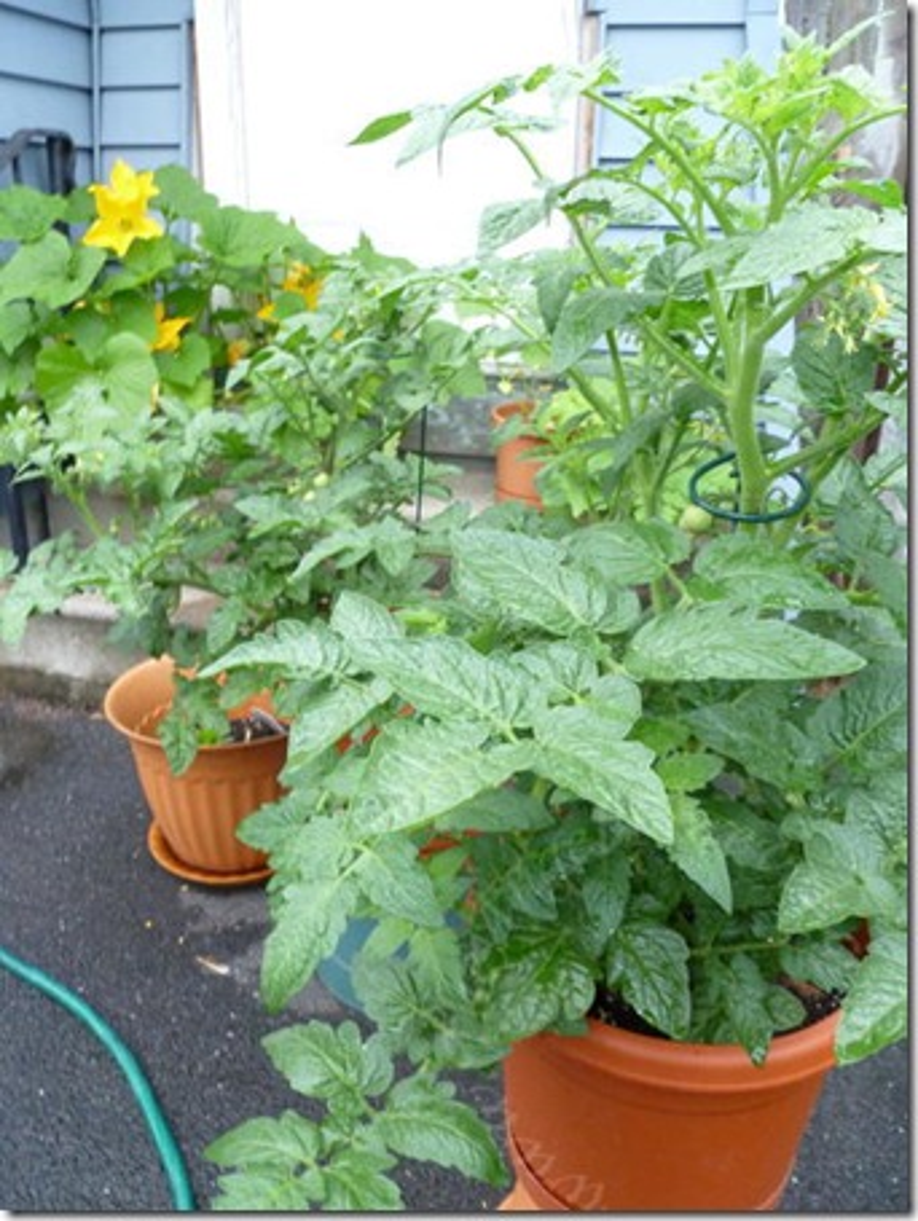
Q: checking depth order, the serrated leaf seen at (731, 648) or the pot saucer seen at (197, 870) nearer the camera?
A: the serrated leaf
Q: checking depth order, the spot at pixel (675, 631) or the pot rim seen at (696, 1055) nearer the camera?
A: the spot at pixel (675, 631)
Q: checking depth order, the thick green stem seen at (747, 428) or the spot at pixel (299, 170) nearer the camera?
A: the thick green stem seen at (747, 428)
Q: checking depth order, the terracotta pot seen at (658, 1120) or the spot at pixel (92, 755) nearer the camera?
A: the terracotta pot seen at (658, 1120)
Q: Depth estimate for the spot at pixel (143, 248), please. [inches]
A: 122.4 in
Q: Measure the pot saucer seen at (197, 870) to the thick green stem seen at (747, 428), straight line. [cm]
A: 138.6 cm
